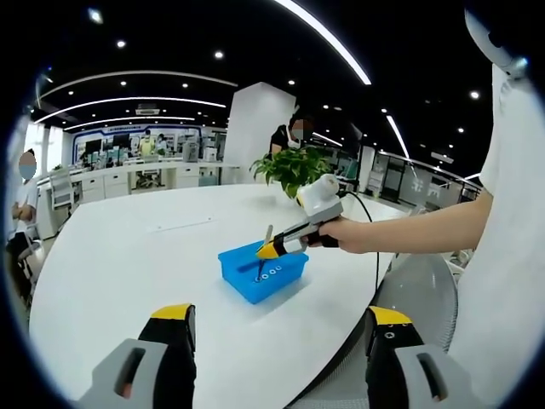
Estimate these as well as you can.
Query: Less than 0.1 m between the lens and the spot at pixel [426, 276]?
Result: No
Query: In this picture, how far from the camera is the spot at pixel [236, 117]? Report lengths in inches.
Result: Roughly 127.8 in
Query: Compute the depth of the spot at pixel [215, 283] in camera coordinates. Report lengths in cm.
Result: Roughly 34.0 cm
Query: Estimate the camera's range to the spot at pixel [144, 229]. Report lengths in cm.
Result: Roughly 47.0 cm
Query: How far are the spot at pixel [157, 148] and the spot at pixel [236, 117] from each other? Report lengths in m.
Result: Roughly 2.725 m
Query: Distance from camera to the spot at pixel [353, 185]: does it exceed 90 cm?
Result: Yes
